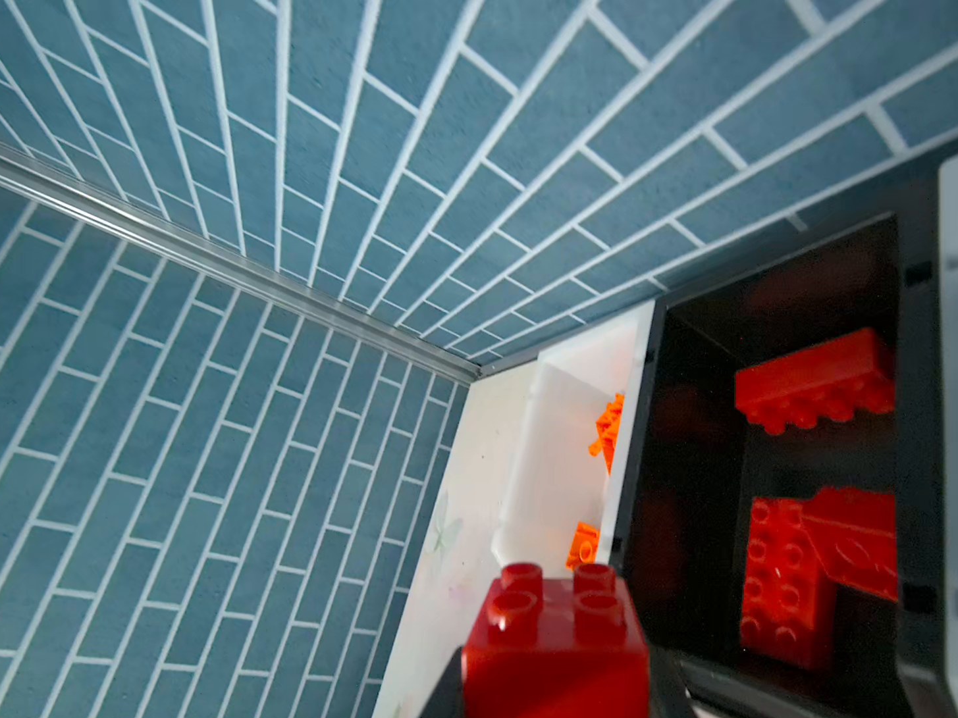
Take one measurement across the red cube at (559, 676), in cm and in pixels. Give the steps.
Actual size: about 3.0 cm
Edge pixels: (463, 676), (648, 676)
Size in pixels = 648 - 463 = 185 px
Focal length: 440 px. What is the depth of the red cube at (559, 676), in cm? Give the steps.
Depth = focal length * actual size / size in pixels = 440 * 3.0 / 185 = 7.1 cm
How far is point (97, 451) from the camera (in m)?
0.518
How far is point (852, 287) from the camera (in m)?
0.185
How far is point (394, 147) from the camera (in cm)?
32.0
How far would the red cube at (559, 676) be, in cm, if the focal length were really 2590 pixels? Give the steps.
Depth = focal length * actual size / size in pixels = 2590 * 3.0 / 185 = 42.0 cm
